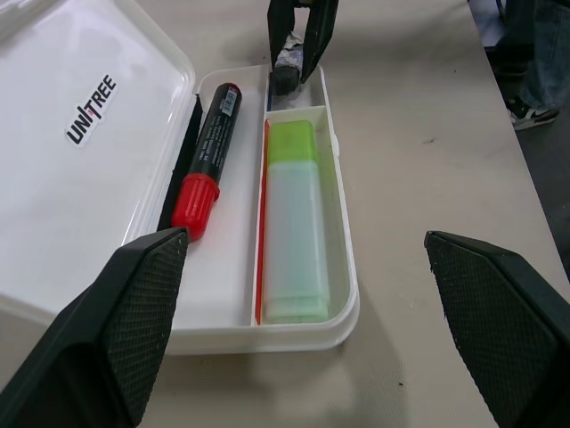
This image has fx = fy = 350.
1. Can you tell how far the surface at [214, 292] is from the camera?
15.0 centimeters
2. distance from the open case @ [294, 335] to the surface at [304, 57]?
17.5 centimeters
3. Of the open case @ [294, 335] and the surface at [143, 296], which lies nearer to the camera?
the surface at [143, 296]
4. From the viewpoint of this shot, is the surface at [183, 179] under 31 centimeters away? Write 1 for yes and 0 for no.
1
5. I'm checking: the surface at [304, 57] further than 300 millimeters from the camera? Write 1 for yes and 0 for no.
0
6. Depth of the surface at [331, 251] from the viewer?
15.7 centimeters
